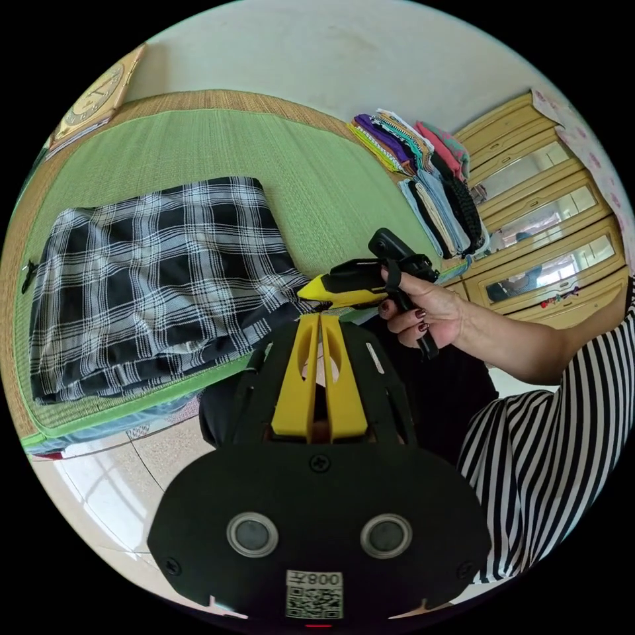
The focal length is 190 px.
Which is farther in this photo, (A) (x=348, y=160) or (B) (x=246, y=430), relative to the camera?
(A) (x=348, y=160)

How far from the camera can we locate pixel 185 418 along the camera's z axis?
2.168ft

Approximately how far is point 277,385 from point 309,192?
436 millimetres

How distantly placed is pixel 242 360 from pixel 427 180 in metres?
1.00

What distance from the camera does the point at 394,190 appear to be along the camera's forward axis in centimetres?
66.5

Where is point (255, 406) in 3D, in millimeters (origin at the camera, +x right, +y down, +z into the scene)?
(-26, 33, 68)

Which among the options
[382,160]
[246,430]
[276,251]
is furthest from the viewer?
[382,160]

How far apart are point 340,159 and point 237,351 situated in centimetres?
70.3

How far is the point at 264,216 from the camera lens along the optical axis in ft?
0.92

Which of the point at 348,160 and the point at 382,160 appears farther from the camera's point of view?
the point at 382,160

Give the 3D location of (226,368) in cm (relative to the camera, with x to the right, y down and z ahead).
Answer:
(-12.8, 6.0, 23.0)

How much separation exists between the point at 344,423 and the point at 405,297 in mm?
181

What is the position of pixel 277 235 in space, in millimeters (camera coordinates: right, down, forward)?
(-72, -147, 287)

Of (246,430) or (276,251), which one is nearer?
(246,430)

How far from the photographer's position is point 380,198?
546mm

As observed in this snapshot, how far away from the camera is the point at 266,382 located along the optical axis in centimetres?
7.8

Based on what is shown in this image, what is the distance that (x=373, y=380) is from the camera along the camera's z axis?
0.263 ft

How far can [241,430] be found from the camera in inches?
2.36

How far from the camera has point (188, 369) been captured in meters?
0.20

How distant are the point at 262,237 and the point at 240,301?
0.395 ft

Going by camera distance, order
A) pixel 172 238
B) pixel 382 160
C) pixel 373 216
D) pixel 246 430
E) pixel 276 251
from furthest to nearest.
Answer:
pixel 382 160, pixel 373 216, pixel 276 251, pixel 172 238, pixel 246 430

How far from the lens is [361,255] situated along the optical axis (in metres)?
0.37

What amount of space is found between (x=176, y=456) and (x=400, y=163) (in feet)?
6.17
